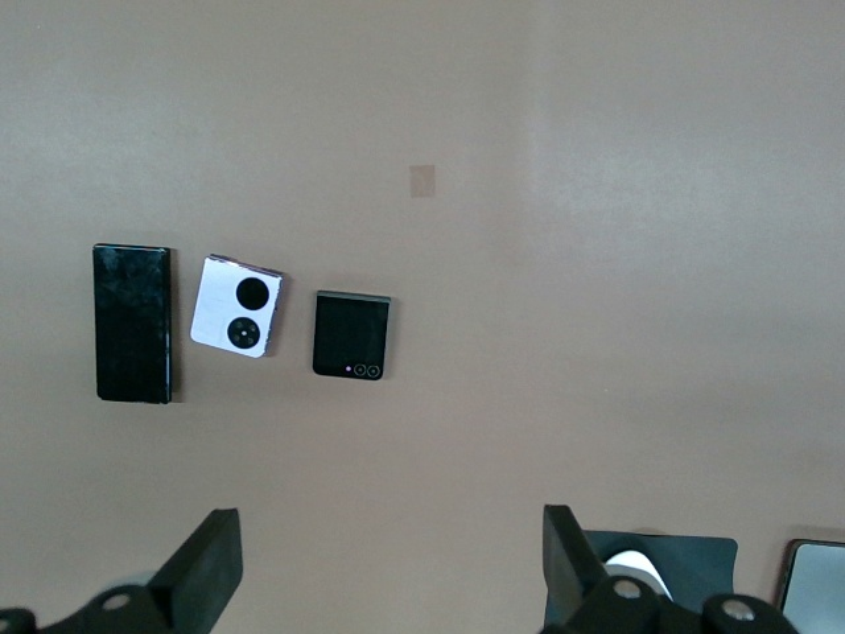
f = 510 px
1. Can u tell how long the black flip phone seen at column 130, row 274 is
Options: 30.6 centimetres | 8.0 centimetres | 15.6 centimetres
15.6 centimetres
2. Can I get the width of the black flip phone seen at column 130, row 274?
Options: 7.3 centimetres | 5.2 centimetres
7.3 centimetres
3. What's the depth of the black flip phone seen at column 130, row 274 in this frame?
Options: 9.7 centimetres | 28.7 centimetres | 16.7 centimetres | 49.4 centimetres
49.4 centimetres
